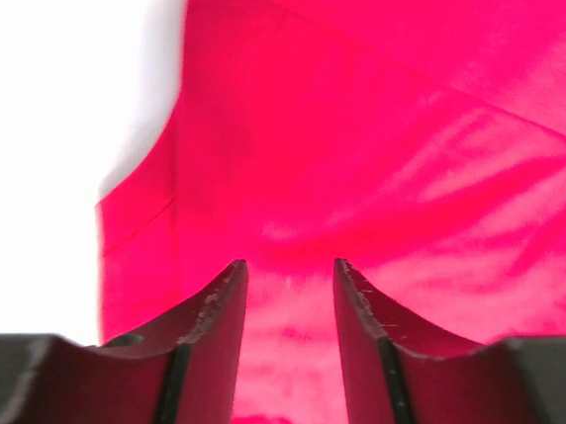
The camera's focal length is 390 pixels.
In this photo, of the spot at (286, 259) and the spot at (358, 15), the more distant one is the spot at (286, 259).
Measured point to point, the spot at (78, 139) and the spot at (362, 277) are 0.12 m apart.
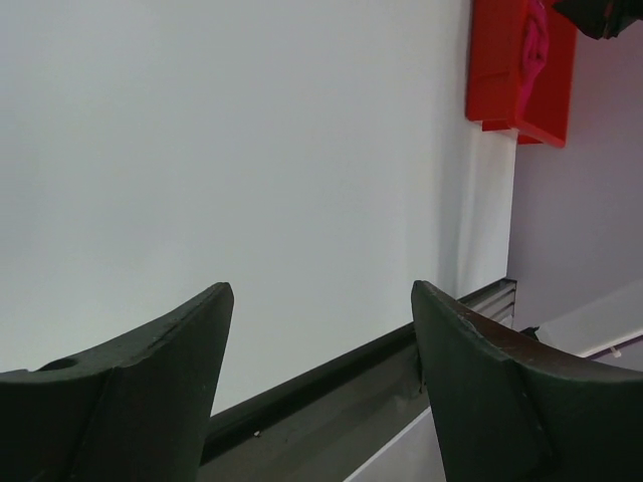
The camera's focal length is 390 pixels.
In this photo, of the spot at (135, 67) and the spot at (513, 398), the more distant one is the spot at (135, 67).
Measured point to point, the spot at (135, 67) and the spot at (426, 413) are 0.56 m apart.
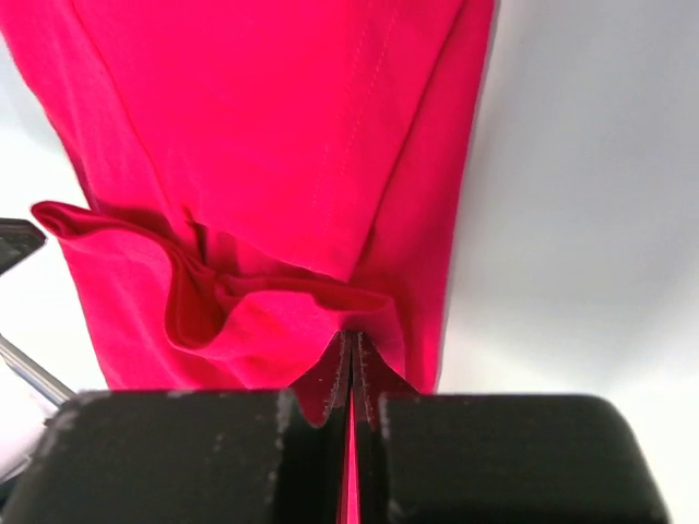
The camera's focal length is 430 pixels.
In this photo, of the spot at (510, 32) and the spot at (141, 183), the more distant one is the spot at (141, 183).
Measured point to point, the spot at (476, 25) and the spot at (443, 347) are 0.12 m apart.
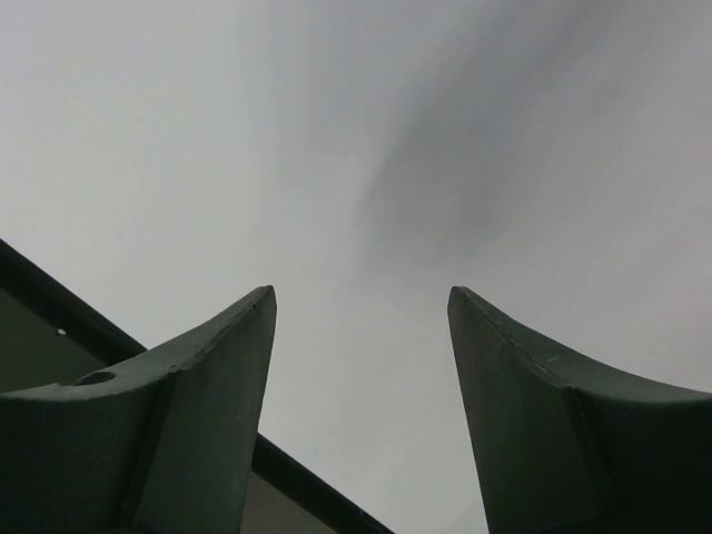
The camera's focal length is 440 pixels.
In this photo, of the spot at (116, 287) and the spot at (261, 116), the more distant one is the spot at (116, 287).
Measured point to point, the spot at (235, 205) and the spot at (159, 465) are 0.19 m apart.
